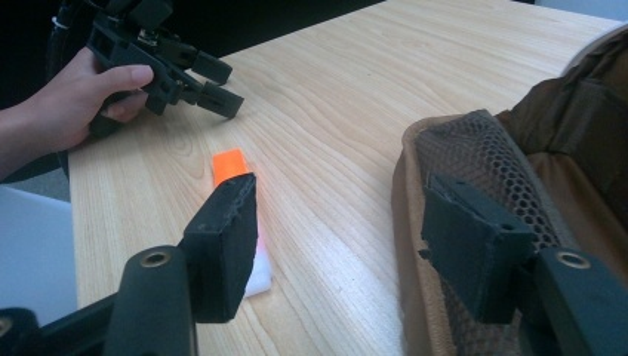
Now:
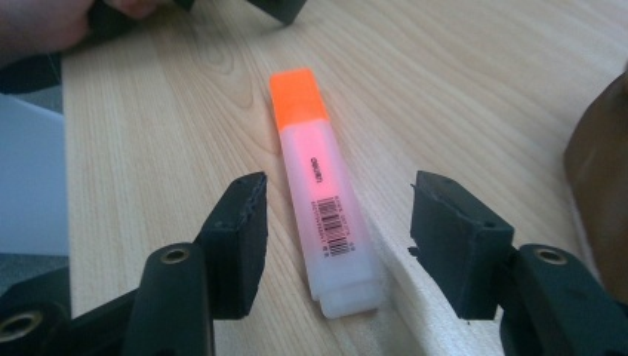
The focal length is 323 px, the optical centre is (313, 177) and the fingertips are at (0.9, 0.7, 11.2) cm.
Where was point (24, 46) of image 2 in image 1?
[43, 149]
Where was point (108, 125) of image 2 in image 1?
[103, 197]
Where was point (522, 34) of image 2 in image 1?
[386, 112]
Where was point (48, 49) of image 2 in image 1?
[59, 149]
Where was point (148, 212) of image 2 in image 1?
[130, 252]
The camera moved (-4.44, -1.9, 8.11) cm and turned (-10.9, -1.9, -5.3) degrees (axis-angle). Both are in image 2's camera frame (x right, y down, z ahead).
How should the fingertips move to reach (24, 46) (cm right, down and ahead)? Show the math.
Same point in image 1: (43, 149)
Lens distortion: small
Without the rotation = (43, 149) rotated by (10.9, 1.9, 5.3) degrees = (56, 62)
Disparity in x = 56 − 24 = 32 px
Pixels from centre = 56 − 313 = -257 px
Depth = (focal length × move right − pixels from centre × move ahead) / disparity = (323 × (-4.44) − (-257) × 8.11) / 32 = (-1434.12 − (-2084.27)) / 32 = 650.15 / 32 = 20.3 cm
Right of the camera ≈ -18.3 cm
Down from the camera ≈ -8.3 cm
Offset = (right, down, depth) − fingertips = (-18.3, -8.3, 20.3) − (0.9, 0.7, 11.2) = (-19.2, -9.0, 9.1) cm
Between the fingers? no
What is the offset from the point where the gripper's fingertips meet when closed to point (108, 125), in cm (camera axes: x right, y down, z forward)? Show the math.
Same point in image 1: (103, 197)
Lens distortion: small
Without the rotation = (103, 197) rotated by (10.9, 1.9, 5.3) degrees = (117, 117)
Disparity in x = 117 − 108 = 9 px, too small to triangulate
Depth by eye ≈ 18.2 cm
Right of the camera = (x − centre x) × depth / focal length = (108 − 313) × 18.2 / 323 = -11.6 cm
Down from the camera = (y − centre y) × depth / focal length = (125 − 177) × 18.2 / 323 = -2.9 cm
Offset = (right, down, depth) − fingertips = (-11.6, -2.9, 18.2) − (0.9, 0.7, 11.2) = (-12.5, -3.6, 7.0) cm
Between the fingers? no
